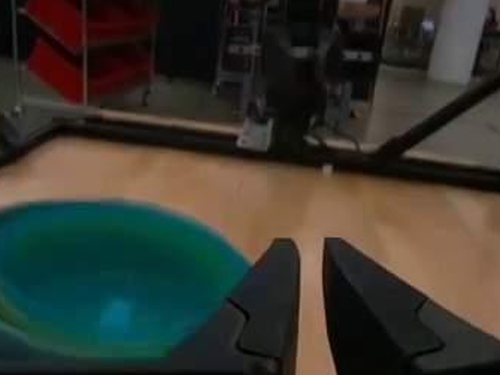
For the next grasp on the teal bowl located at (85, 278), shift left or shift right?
Confirmed: left.
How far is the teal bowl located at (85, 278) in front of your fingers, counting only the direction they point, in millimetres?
Around 140 millimetres forward.
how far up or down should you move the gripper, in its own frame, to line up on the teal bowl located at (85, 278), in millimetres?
Go 92 millimetres down.
